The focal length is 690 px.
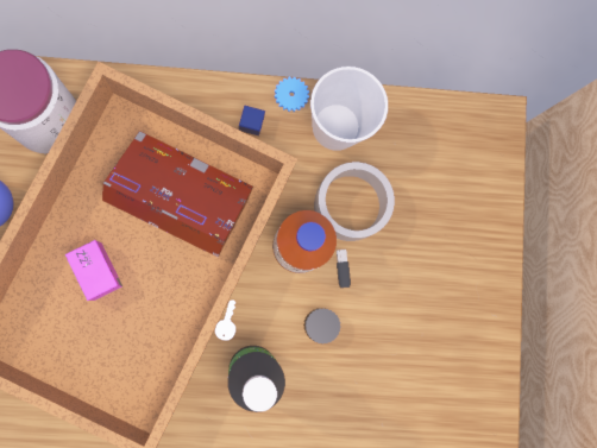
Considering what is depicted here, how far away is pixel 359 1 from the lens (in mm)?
1600

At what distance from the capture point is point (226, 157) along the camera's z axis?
0.875 m

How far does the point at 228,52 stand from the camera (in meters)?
1.558

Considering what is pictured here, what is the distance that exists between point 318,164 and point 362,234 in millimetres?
116

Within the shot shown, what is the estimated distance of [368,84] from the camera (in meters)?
0.818

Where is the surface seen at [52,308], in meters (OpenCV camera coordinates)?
(-0.300, 0.103, 0.834)

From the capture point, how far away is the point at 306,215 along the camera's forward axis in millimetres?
771

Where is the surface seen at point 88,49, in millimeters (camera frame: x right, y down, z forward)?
(-470, -391, 1529)

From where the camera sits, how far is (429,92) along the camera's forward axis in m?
0.913

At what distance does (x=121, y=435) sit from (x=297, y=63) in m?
1.028

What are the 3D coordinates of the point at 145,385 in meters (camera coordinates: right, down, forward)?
(-0.186, 0.197, 0.834)

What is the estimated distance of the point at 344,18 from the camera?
5.223ft

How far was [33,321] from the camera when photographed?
830 mm

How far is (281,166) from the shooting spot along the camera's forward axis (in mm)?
832

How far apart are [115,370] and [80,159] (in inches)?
10.43

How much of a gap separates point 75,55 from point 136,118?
2.483 ft
